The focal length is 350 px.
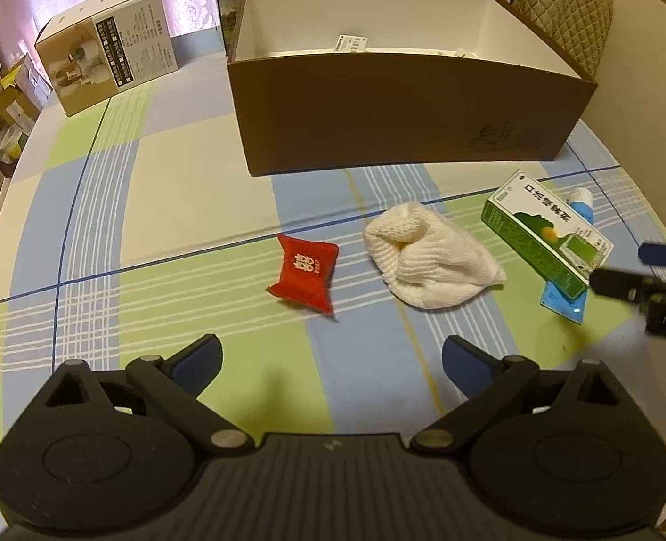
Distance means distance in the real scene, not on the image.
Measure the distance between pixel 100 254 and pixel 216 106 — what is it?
0.702 ft

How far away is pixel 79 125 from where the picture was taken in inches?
13.90

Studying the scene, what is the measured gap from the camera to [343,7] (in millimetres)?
367

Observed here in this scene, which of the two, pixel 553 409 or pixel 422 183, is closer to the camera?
pixel 553 409

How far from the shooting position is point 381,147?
0.299 metres

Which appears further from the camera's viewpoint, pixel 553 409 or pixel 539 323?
pixel 539 323

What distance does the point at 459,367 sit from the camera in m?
0.120

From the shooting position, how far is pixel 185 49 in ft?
1.433

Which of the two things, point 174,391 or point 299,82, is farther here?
point 299,82

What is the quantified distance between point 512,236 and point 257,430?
9.79 inches

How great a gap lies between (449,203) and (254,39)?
334mm

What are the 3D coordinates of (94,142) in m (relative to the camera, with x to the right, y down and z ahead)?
(-0.293, -0.153, 0.337)

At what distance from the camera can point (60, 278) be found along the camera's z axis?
0.255m

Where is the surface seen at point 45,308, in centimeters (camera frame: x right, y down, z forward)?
(-26.2, 3.9, 24.0)

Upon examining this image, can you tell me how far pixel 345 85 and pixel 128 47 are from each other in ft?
1.095

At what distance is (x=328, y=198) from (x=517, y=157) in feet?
0.696

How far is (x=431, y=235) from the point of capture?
21.5cm

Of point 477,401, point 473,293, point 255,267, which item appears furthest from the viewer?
point 255,267

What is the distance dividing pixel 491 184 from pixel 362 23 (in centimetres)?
28.7

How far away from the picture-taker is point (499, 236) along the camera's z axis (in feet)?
0.941

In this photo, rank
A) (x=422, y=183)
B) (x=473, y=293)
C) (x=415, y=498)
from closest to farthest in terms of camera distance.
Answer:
(x=415, y=498) → (x=473, y=293) → (x=422, y=183)

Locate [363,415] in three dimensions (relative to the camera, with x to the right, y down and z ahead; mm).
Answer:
(20, 96, 217)

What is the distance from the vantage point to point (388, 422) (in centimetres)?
21.5
